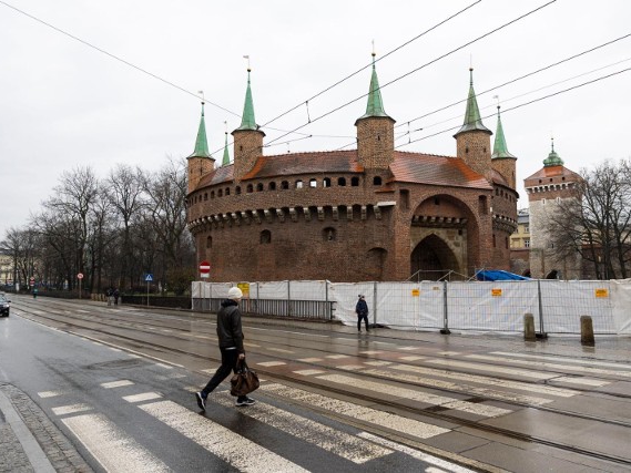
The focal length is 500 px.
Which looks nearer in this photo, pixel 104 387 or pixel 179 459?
pixel 179 459

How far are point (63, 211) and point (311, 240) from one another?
38.2m

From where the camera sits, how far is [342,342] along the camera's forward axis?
1519cm

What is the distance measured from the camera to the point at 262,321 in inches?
951

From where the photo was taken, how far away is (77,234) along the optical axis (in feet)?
200

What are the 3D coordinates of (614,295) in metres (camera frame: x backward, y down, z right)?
(-14.99, 1.78, 9.06)

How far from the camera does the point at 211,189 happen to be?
3882cm

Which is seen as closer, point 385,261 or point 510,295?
point 510,295

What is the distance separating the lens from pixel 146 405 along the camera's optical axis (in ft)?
23.4

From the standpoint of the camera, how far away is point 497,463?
182 inches

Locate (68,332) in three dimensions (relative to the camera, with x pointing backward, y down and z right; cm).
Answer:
(-1859, 350, -897)

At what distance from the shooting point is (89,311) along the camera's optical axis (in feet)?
113

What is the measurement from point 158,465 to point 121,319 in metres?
23.1

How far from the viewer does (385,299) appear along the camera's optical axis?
20238mm

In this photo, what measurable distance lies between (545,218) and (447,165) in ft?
150

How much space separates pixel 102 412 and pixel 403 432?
13.3ft

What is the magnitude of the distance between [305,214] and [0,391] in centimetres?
2603

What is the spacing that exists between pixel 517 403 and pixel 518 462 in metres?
2.38

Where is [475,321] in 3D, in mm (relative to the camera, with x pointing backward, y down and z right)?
(-17172, 2932, 5488)

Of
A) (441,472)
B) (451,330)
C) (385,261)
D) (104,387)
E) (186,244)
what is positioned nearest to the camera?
(441,472)

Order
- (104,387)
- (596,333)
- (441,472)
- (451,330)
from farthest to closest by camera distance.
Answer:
(451,330)
(596,333)
(104,387)
(441,472)

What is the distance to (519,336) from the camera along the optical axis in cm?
1594

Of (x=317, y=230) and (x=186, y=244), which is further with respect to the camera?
(x=186, y=244)
